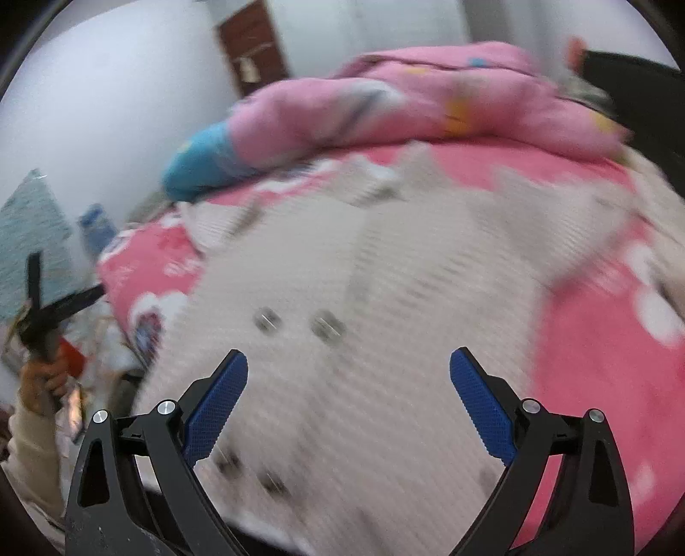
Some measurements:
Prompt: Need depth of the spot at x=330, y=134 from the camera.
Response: I'd estimate 67.3 centimetres.

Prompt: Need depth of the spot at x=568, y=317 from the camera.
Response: I'd estimate 20.2 centimetres.

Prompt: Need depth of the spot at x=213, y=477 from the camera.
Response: I'd estimate 17.8 centimetres.

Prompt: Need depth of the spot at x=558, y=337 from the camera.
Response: I'd estimate 19.4 centimetres.

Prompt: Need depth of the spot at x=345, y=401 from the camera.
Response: I'd estimate 19.7 centimetres.

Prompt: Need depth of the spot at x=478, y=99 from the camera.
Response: I'd estimate 47.3 centimetres.

